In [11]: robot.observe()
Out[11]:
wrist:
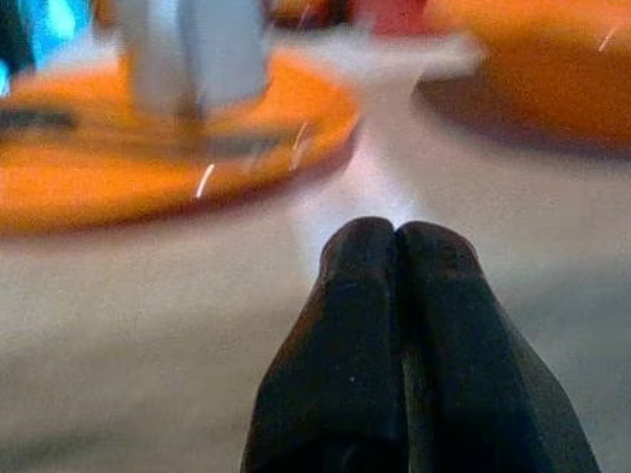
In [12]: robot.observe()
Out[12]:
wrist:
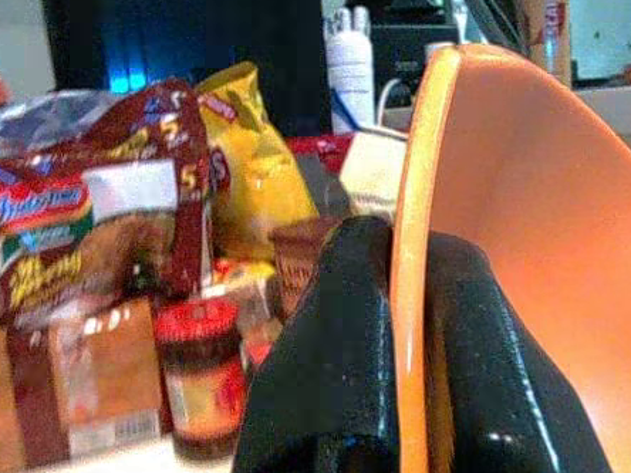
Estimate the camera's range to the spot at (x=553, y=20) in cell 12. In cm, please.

59.2 centimetres.

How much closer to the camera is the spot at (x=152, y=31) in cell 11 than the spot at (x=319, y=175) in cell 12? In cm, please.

27.8 centimetres.

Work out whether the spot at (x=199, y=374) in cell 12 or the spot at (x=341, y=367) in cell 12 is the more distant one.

The spot at (x=199, y=374) in cell 12.

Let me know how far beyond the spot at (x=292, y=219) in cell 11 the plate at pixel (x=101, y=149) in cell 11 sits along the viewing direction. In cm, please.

5.5 centimetres.

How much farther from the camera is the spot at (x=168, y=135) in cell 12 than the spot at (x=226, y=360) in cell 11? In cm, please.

28.5 centimetres.

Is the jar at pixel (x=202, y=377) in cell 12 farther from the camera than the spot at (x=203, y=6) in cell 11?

Yes.

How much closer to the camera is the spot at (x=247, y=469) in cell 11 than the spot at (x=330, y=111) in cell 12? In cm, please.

65.5 centimetres.

